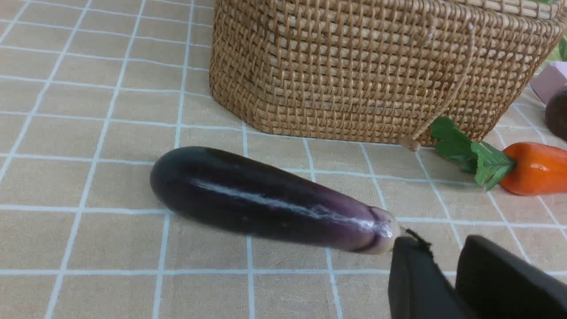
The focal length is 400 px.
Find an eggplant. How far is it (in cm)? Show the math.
Pixel: (266, 204)
Edge pixels: (272, 239), (293, 174)
Size in the image = sqrt((293 - 272)^2 + (239 - 174)^2) = 68 px
Actual size: about 3.9 cm
Distance = focal length * actual size / size in the image = 400 * 3.9 / 68 = 22.9 cm
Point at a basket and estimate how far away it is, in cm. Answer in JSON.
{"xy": [376, 66], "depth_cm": 27.0}
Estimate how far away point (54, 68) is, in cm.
31.9
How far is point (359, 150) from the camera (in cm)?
32.9
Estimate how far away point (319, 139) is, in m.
0.326
